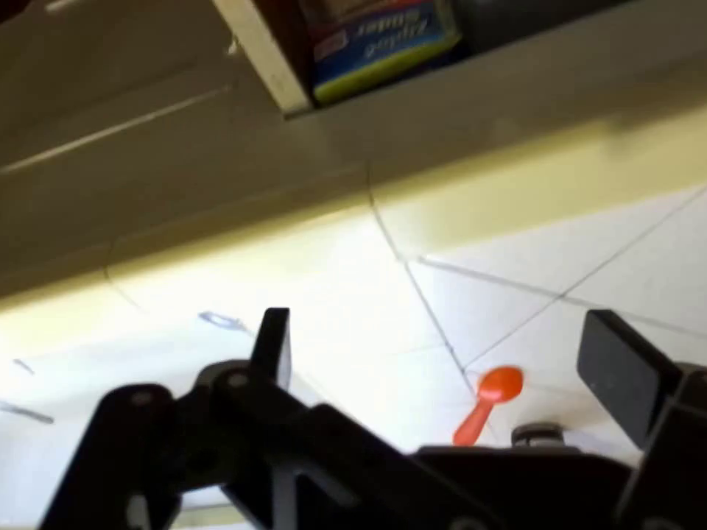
- Depth to the point at <347, 285>, please. Measure in cm. Leave out the unit.
= 31.7
- How far away from the viewer does the point at <268, 121> sit in cm? Leave out the unit.
= 35.6
- What's the straight distance from the orange-red spoon at <498, 386> over to the point at <169, 198> in cm? Leave out the unit.
= 27.4
- I'd like the distance from the camera to the orange-red spoon at <498, 386>. Measure in cm. Leave out the unit.
= 41.5
